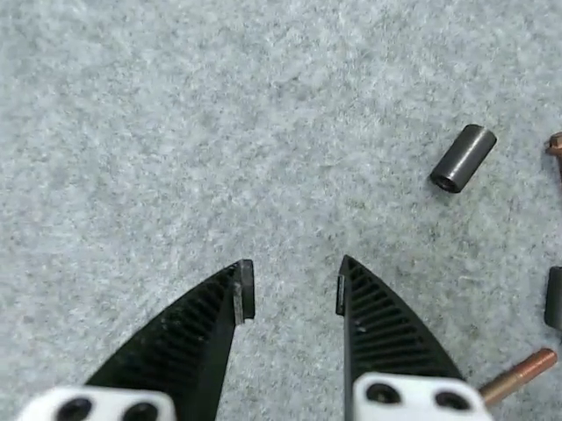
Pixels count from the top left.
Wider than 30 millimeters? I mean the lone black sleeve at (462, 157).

no

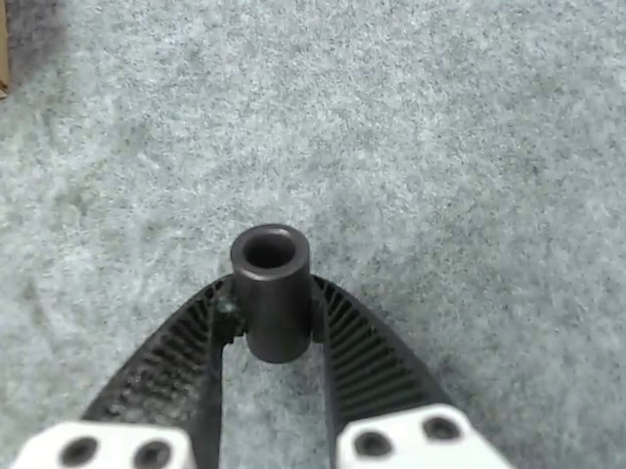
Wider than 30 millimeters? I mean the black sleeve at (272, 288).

no

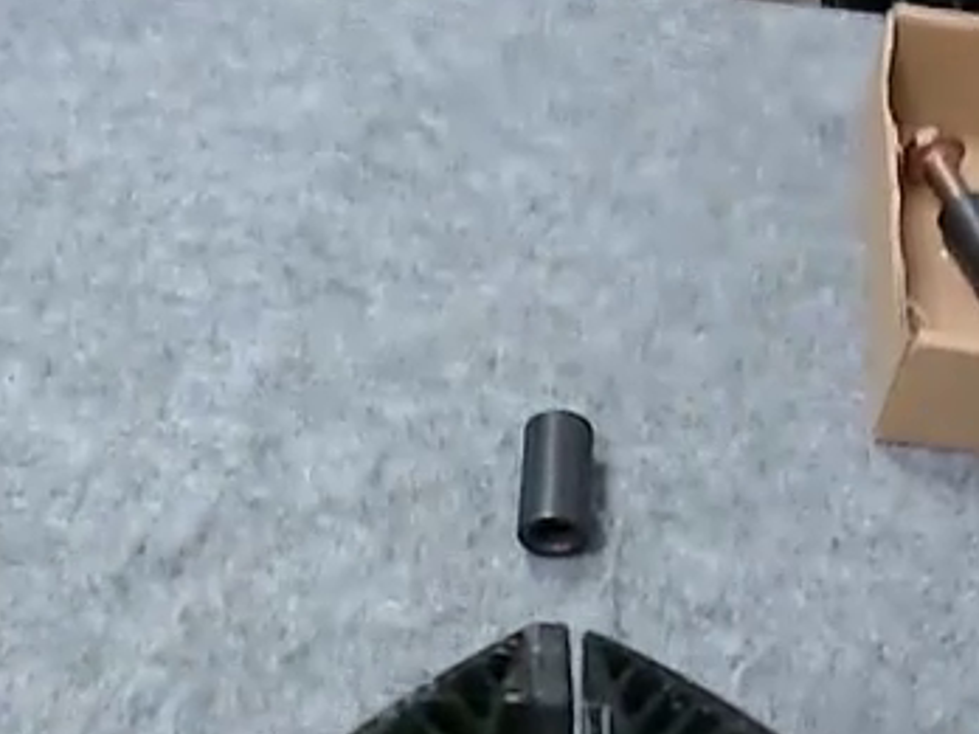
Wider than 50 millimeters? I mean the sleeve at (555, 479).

no

